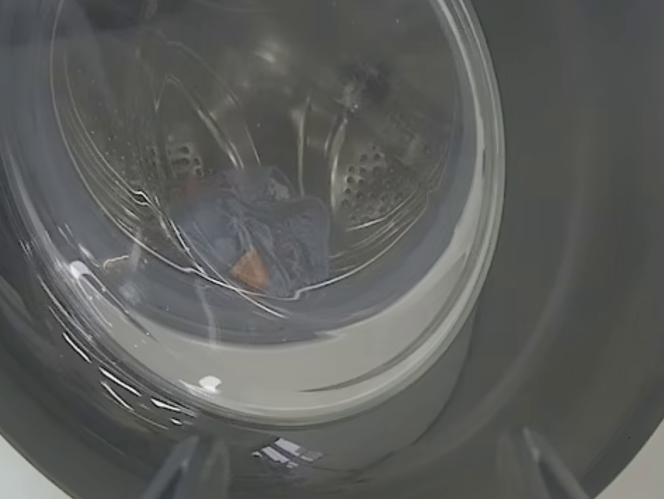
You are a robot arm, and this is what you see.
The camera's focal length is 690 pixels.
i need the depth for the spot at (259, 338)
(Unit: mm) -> It's about 504mm away.
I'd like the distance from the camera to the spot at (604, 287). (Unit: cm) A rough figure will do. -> Looks like 28cm.
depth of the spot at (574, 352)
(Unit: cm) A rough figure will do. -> Around 29cm.
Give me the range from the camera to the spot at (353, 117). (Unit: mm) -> Roughly 478mm from the viewpoint.
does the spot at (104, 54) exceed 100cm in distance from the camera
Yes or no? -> No.
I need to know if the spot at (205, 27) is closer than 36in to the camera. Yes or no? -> Yes.
